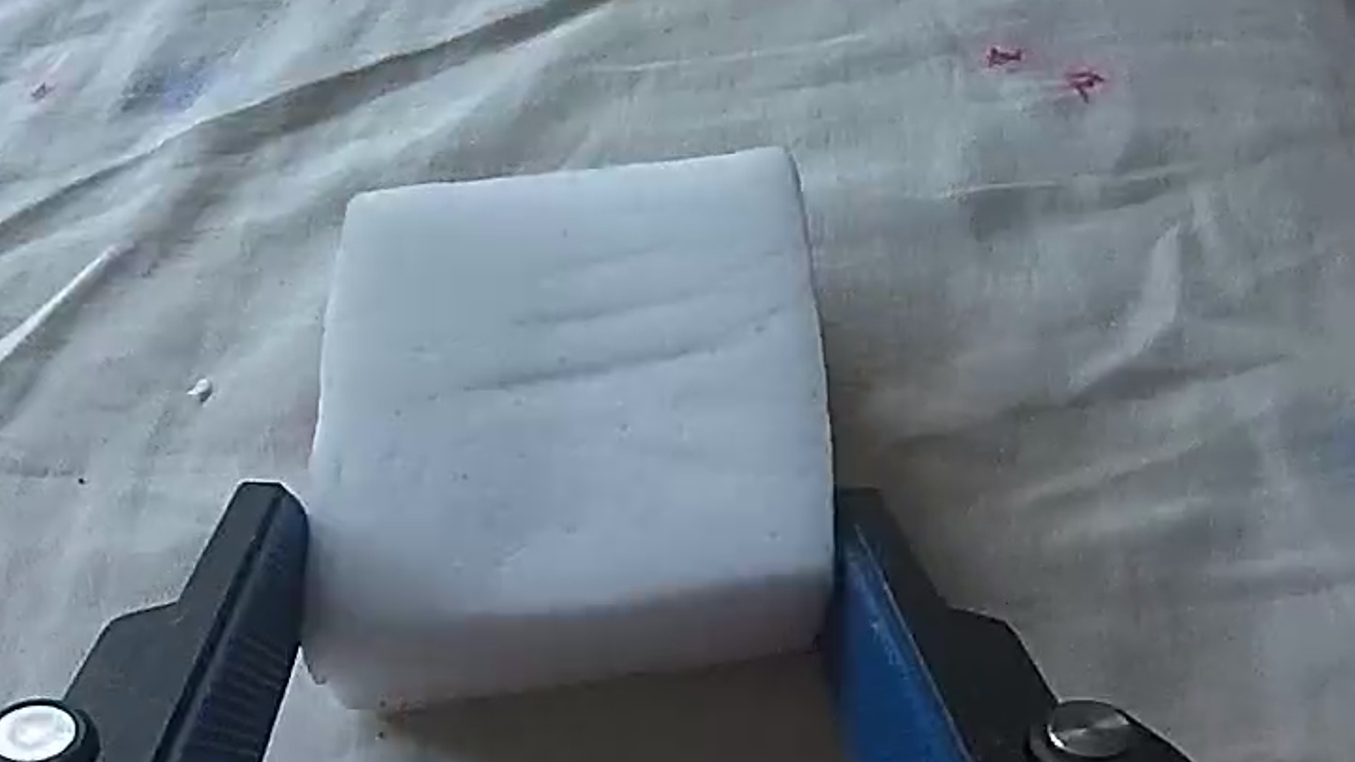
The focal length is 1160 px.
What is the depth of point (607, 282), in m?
0.130
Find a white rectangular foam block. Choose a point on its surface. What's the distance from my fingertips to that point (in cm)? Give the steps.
Where the fingertips would meet: at (557, 527), depth ≈ 12.9 cm
White rectangular foam block: at (571, 404), depth ≈ 12.2 cm
Ahead = object depth - fingertip depth = 12.2 - 12.9 = -0.7 cm
Right of the fingertips ≈ 0.1 cm
Down from the fingertips ≈ -1.6 cm
Total distance = sqrt(ahead^2 + right^2 + down^2) = sqrt((-0.7)^2 + 0.1^2 + (-1.6)^2) = 1.7 cm
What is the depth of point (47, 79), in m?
0.214
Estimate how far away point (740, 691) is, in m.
0.116
